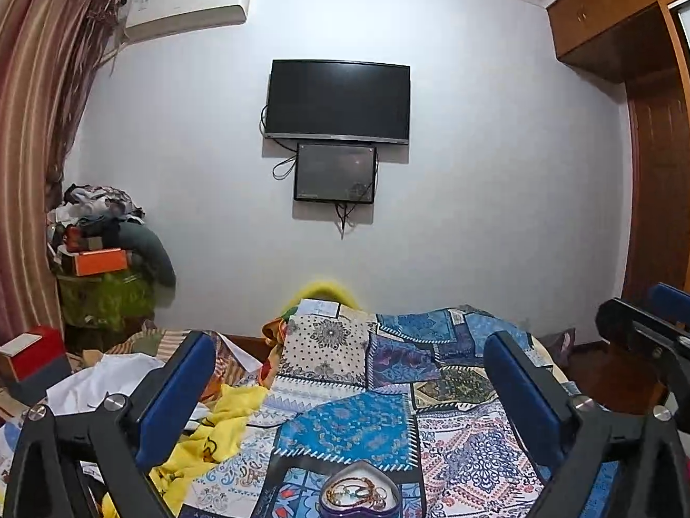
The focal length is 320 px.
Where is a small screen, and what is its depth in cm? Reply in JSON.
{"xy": [335, 172], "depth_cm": 155.8}
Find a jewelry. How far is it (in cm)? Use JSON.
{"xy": [356, 488], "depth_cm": 32.8}
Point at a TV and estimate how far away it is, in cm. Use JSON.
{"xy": [337, 102], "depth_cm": 152.3}
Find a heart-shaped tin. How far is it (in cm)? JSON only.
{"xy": [333, 514], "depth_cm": 28.4}
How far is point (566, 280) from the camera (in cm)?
174.8
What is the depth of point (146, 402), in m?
0.072
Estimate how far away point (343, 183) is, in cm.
156.6
